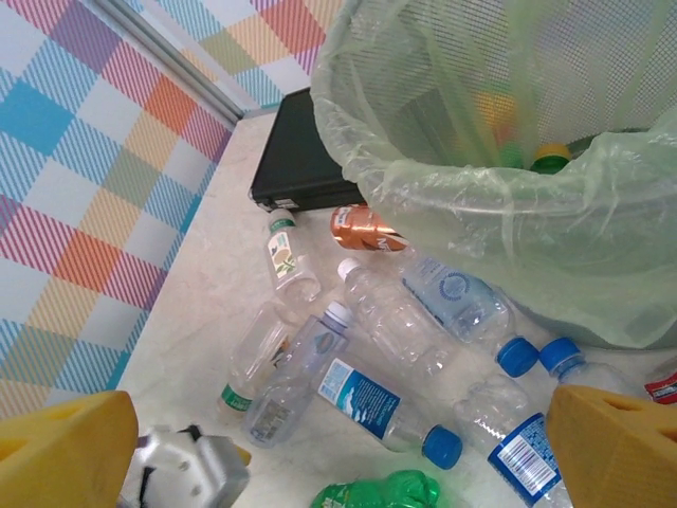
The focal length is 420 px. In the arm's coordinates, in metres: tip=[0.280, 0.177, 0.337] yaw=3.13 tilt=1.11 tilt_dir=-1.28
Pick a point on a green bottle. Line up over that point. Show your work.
Green bottle: pixel (405, 489)
Going straight down, the gripper lands at: (546, 482)
Gap right in the image ≈ -0.109 m
Gap up in the image ≈ 0.001 m
Image right, in the arm's axes = (cos(yaw), sin(yaw)) = (cos(3.13), sin(3.13)) = (-1.000, 0.012)
Image up, in the arm's axes = (-sin(yaw), cos(yaw)) = (-0.012, -1.000)
Move = gap right × image right + gap up × image up = -0.109 × (-1.000, 0.012) + 0.001 × (-0.012, -1.000) = (0.109, -0.002) m
Goal = tip + move = (0.280, 0.177) + (0.109, -0.002) = (0.389, 0.175) m
Length of the move = √(0.109² + (-0.002)²) = 0.109 m
Lined up already (within 0.02 m)? 0.109 ≥ 0.02, so no
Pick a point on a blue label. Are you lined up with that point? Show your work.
Blue label: pixel (523, 457)
Going straight down, the gripper lands at: (546, 482)
Gap right in the image ≈ -0.011 m
Gap up in the image ≈ 0.016 m
Image right, in the arm's axes = (cos(yaw), sin(yaw)) = (cos(3.13), sin(3.13)) = (-1.000, 0.012)
Image up, in the arm's axes = (-sin(yaw), cos(yaw)) = (-0.012, -1.000)
Move = gap right × image right + gap up × image up = -0.011 × (-1.000, 0.012) + 0.016 × (-0.012, -1.000) = (0.011, -0.016) m
Goal = tip + move = (0.280, 0.177) + (0.011, -0.016) = (0.291, 0.161) m
Length of the move = √(0.011² + (-0.016)²) = 0.019 m
Lined up (within 0.02 m)? 0.019 < 0.02, so yes
